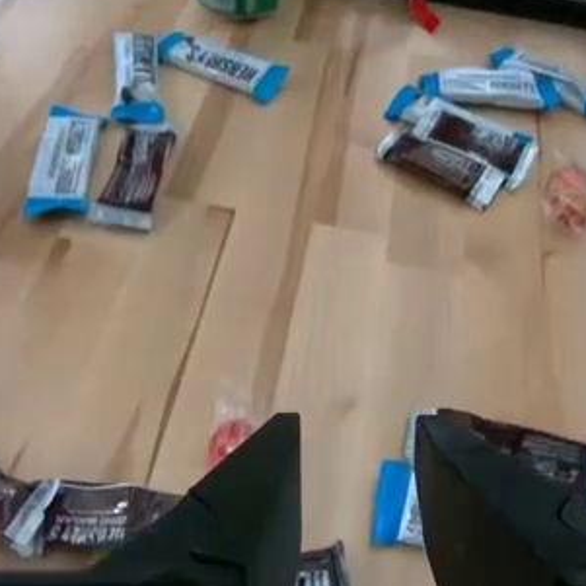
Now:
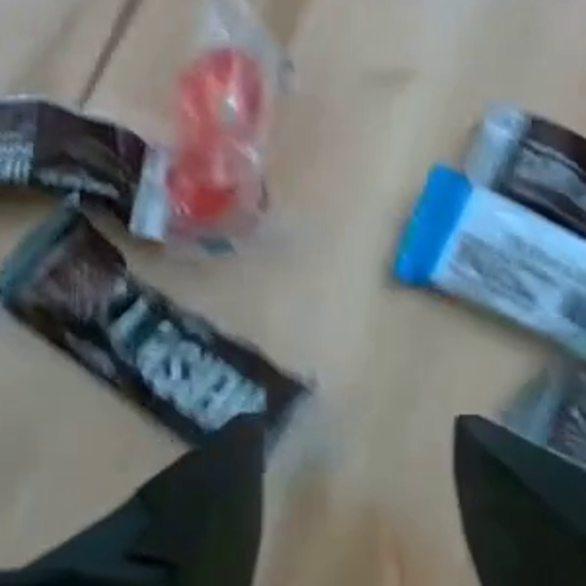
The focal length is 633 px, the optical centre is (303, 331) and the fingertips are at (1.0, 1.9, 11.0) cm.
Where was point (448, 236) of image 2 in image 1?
[403, 507]
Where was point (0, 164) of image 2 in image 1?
[107, 531]
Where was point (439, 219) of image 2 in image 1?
[394, 497]
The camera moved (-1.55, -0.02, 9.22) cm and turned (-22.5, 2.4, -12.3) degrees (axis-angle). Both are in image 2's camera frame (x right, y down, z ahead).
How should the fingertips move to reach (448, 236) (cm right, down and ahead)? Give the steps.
Match in image 1: (403, 507)
Lens distortion: small
With the camera's turn undone = (403, 507) rotated by (22.5, -2.4, 12.3) degrees = (361, 269)
Parallax in x = 361 - 448 = -87 px
Pixels from centre = 361 - 303 = 58 px
Depth = (focal length * move right - pixels from centre * move ahead) / parallax = (633 * (-1.55) - 58 * 9.22) / (-87) = (-981.15 - 534.76) / (-87) = -1515.91 / (-87) = 17.4 cm
Right of the camera = (x - centre x) * depth / focal length = (448 - 303) * 17.4 / 633 = 4.0 cm
Down from the camera = (y - centre y) * depth / focal length = (236 - 331) * 17.4 / 633 = -2.6 cm
Offset = (right, down, depth) - fingertips = (4.0, -2.6, 17.4) - (1.0, 1.9, 11.0) = (3.0, -4.5, 6.4) cm
If I closed now, would that point be between the fingertips? no
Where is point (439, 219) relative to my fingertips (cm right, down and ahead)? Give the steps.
Match in image 1: (394, 497)
Lens distortion: small
With the camera's turn undone = (394, 497) rotated by (22.5, -2.4, 12.3) degrees = (355, 258)
Parallax in x = 355 - 439 = -84 px
Pixels from centre = 355 - 303 = 52 px
Depth = (focal length * move right - pixels from centre * move ahead) / parallax = (633 * (-1.55) - 52 * 9.22) / (-84) = (-981.15 - 479.44) / (-84) = -1460.59 / (-84) = 17.4 cm
Right of the camera = (x - centre x) * depth / focal length = (439 - 303) * 17.4 / 633 = 3.7 cm
Down from the camera = (y - centre y) * depth / focal length = (219 - 331) * 17.4 / 633 = -3.1 cm
Offset = (right, down, depth) - fingertips = (3.7, -3.1, 17.4) - (1.0, 1.9, 11.0) = (2.7, -5.0, 6.4) cm
If I closed now, would that point be between the fingertips? no
